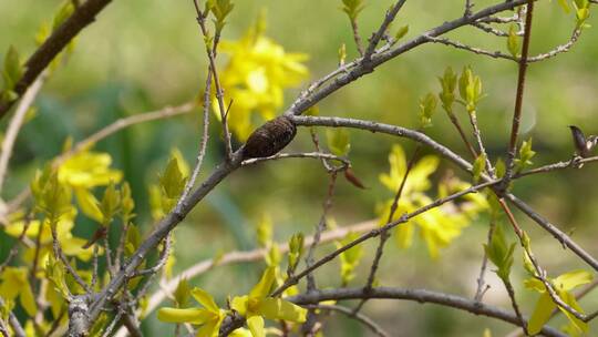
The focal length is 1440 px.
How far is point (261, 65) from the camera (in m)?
0.746
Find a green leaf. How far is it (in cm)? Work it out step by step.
Position in the image: (501, 253)
Opposite edges: (496, 225), (505, 281)
Span in pixels = sqrt((505 - 496)**2 + (281 - 225)**2) = 57 px
Physical span ~ 2.0 cm
Depth = focal length * physical span / span in pixels = 1440 * 2.0 / 57 = 50.5 cm
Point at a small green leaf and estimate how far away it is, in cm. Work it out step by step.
Position in the image: (447, 89)
Opposite edges: (447, 112), (449, 67)
Span in pixels = sqrt((449 - 447)**2 + (112 - 67)**2) = 45 px
Physical span ~ 1.7 cm
Depth = focal length * physical span / span in pixels = 1440 * 1.7 / 45 = 54.4 cm
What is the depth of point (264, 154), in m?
0.485
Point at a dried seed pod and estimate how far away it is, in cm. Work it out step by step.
Position in the image: (269, 138)
Opposite edges: (243, 155), (292, 123)
Span in pixels = sqrt((292 - 243)**2 + (155 - 123)**2) = 59 px
Physical span ~ 2.0 cm
Depth = focal length * physical span / span in pixels = 1440 * 2.0 / 59 = 48.8 cm
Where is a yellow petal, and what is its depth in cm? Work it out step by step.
Position in the image: (185, 315)
Opposite edges: (157, 315), (213, 316)
Span in pixels = sqrt((213 - 157)**2 + (316 - 315)**2) = 56 px
Physical span ~ 1.9 cm
Depth = focal length * physical span / span in pixels = 1440 * 1.9 / 56 = 48.9 cm
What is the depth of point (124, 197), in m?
0.538
